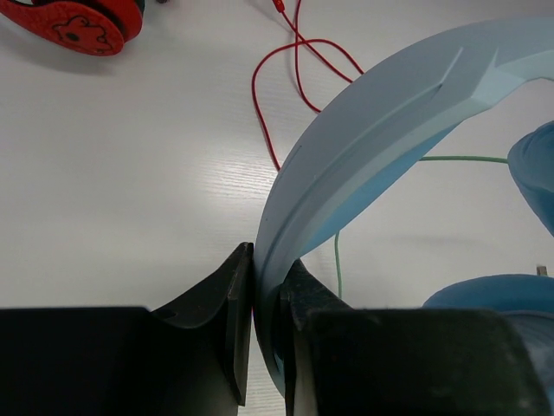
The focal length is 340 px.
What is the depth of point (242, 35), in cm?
37.1
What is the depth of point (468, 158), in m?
0.445
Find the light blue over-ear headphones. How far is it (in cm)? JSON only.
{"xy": [410, 100], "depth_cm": 8.0}
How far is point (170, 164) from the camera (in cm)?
32.9
